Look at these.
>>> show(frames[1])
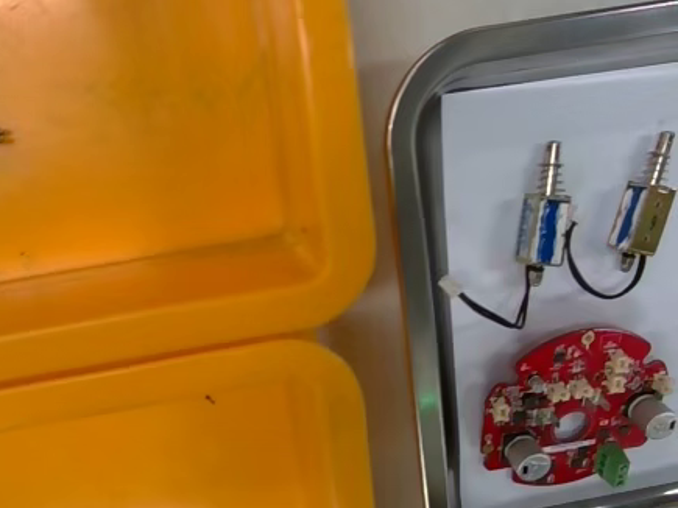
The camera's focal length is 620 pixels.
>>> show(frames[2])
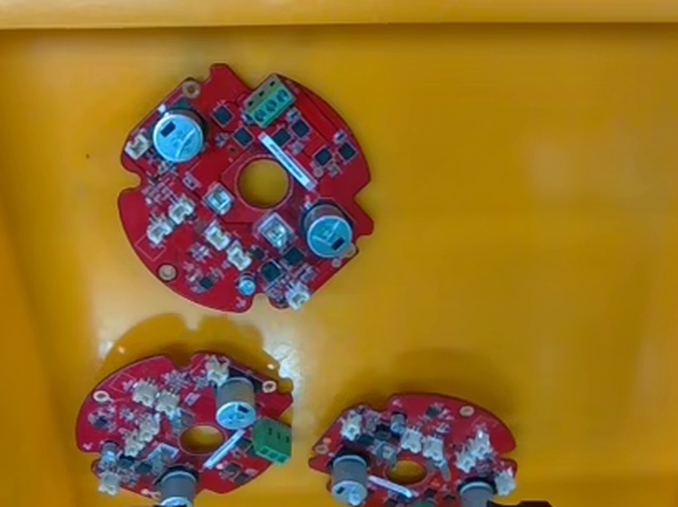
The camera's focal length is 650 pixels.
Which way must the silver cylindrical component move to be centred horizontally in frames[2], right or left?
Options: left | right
right
